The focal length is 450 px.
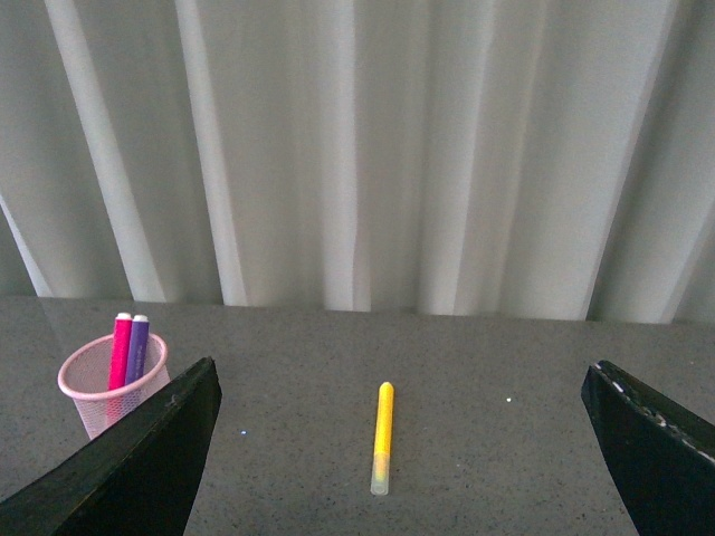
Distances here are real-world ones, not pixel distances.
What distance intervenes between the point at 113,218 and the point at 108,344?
0.24m

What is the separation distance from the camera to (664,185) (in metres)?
0.55

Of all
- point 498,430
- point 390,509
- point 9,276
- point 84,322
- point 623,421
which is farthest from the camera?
point 9,276

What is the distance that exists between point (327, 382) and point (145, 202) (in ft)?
1.11

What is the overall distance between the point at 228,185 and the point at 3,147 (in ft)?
0.97

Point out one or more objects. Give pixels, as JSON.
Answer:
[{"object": "cup", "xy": [101, 385]}]

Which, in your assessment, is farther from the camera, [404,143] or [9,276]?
[9,276]

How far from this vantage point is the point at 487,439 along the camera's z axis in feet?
1.44

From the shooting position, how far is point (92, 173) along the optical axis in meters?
0.62

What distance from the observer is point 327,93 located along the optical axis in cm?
52.3

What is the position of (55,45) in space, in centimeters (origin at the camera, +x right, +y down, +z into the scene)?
(-36.6, -27.6, 53.2)

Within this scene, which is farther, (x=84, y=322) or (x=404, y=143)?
(x=84, y=322)

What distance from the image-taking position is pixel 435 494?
0.39 meters

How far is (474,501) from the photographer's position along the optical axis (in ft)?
1.25

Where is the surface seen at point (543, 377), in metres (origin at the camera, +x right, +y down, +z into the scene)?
(0.218, 0.123, 0.520)

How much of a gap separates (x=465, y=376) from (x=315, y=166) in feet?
1.07

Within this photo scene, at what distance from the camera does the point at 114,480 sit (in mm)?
65

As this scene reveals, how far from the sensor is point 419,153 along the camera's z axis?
57.6 centimetres
